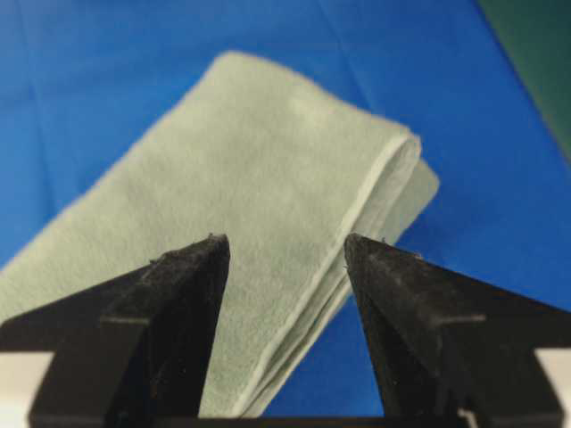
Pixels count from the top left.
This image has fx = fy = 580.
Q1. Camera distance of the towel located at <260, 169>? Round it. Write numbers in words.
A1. forty centimetres

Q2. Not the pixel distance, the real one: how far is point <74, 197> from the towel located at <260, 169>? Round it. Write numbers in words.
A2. sixteen centimetres

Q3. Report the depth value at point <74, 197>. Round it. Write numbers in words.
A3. forty-six centimetres

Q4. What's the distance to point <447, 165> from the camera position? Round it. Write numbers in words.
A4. forty-eight centimetres

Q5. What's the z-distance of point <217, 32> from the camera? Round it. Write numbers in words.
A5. fifty-six centimetres

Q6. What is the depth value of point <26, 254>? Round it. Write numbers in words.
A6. thirty-eight centimetres

